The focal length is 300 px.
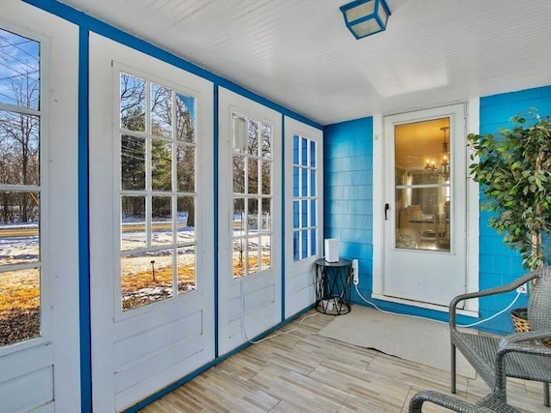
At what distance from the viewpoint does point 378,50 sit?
206 centimetres

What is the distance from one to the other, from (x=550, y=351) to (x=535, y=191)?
1547 millimetres

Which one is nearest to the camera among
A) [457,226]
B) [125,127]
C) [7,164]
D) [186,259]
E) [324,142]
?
[7,164]

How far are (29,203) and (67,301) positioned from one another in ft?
1.77

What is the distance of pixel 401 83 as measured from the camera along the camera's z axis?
8.66 feet

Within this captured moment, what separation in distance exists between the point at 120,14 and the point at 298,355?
8.96 ft

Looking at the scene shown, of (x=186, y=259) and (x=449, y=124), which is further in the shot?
(x=449, y=124)

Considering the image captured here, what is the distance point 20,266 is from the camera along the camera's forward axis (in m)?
1.45

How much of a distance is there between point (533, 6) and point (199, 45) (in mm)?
1936

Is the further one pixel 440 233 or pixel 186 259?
pixel 440 233

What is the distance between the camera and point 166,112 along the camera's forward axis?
2.07 meters

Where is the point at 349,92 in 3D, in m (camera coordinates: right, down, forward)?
(0.71, -1.10, 2.86)

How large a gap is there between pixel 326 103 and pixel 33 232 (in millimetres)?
2698

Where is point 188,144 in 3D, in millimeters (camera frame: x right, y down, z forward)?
(-641, -457, 2199)

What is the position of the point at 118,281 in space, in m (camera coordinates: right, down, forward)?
(-0.95, 0.46, 1.80)

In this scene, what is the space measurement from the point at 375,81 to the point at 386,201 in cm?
147

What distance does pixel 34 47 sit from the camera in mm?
1488

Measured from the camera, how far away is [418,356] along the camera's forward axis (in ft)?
8.23

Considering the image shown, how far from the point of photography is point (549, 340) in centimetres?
217

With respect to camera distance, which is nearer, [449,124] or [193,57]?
[193,57]

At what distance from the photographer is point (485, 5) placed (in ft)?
5.18

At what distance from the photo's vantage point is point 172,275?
2104mm

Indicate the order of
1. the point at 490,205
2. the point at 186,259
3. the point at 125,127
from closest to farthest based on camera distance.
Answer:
the point at 125,127 → the point at 186,259 → the point at 490,205
